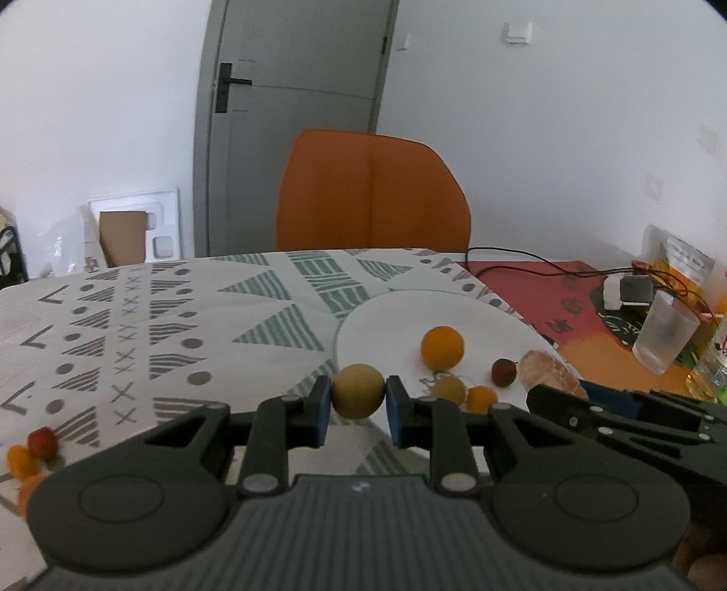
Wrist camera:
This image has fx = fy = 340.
**I'd like the distance from the camera to the small tan ball at pixel (358, 397). Use cm.**
13.8

**Quick one: depth of the dark red fruit at pixel (503, 372) in cm?**
27.2

**which is nearer, the bench at pixel (136, 328) or the spot at pixel (539, 60)**
bench at pixel (136, 328)

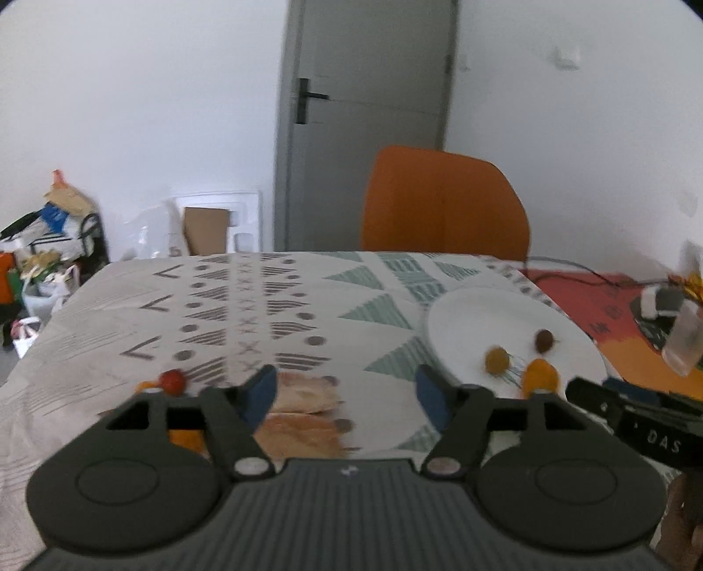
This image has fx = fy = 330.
**I'd like the distance from the camera to the white plate at pixel (475, 312). Use cm.**
35.2

**Quick one: depth of the orange chair at pixel (444, 207) in cm?**
78.9

**which is nearer, the dark brown fruit at pixel (545, 339) or the larger orange at pixel (539, 377)**
larger orange

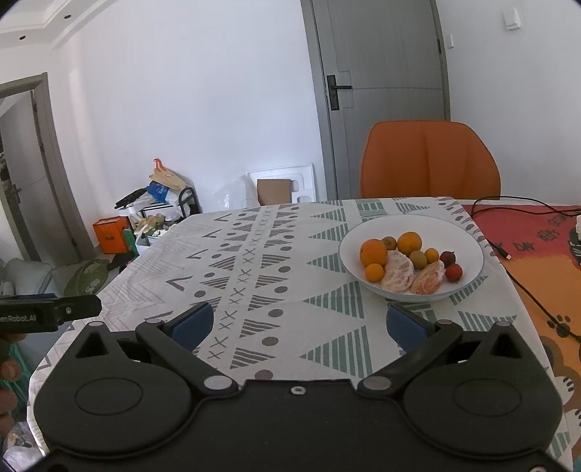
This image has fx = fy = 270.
**I'd like the distance from the camera to the white bowl at pixel (468, 236). Use cm.**
35.1

**Quick one: depth of the spot at pixel (119, 123) in cm?**
178.2

**which is nearer, the grey door at pixel (382, 90) or the orange chair at pixel (430, 159)**
orange chair

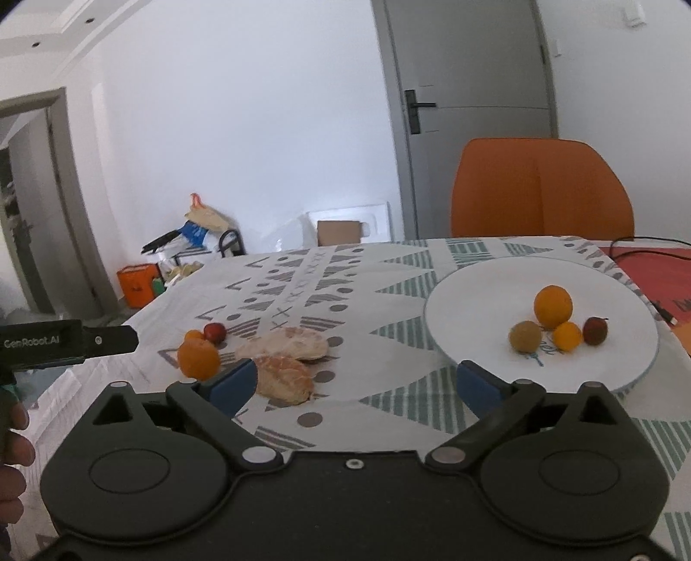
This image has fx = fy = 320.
**I'd like the distance from the camera to the dark red fruit at pixel (595, 330). Use cm.**
21.4

**Quick one: depth of the spot at pixel (259, 159) in cm?**
170.2

**which is nearer, the spot at pixel (301, 333) or the spot at pixel (270, 382)**
spot at pixel (270, 382)

